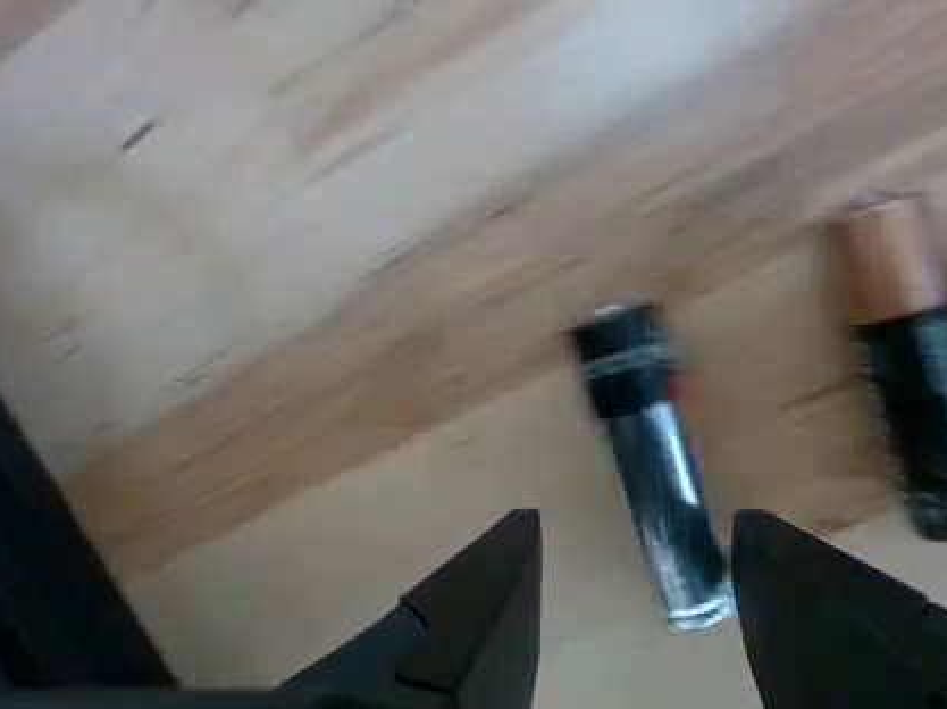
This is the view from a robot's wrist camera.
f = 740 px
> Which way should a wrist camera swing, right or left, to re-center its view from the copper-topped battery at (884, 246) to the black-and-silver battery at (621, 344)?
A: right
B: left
B: left
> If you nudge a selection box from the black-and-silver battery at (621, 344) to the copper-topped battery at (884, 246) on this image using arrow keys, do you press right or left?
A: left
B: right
B: right
